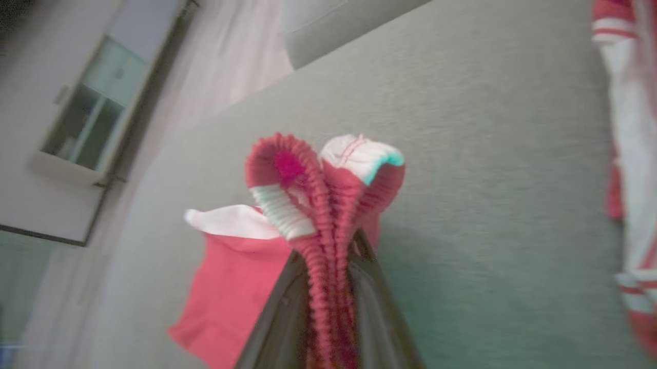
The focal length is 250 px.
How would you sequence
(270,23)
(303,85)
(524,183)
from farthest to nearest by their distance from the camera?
(270,23)
(303,85)
(524,183)

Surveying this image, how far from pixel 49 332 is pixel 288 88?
2.722 metres

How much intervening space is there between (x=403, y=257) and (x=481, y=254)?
4.8cm

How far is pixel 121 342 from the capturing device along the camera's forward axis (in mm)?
376

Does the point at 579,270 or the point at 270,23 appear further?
the point at 270,23

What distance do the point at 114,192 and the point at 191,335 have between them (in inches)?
86.68

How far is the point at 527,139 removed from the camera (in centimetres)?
15.7

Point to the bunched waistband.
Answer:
(329, 205)

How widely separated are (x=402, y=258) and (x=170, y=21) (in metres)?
2.970

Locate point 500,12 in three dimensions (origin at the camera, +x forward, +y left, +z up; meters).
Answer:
(0.205, -0.145, 0.163)

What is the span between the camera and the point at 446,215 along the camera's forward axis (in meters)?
0.169

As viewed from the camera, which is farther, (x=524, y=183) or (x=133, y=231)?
(x=133, y=231)

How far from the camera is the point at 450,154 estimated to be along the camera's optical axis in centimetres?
18.1

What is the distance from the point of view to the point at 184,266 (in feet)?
1.068

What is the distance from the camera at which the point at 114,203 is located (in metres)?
1.793

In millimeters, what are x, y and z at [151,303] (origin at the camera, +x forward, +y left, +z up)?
(348, 249, -139)

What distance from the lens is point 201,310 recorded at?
254mm

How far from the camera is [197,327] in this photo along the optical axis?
9.67 inches
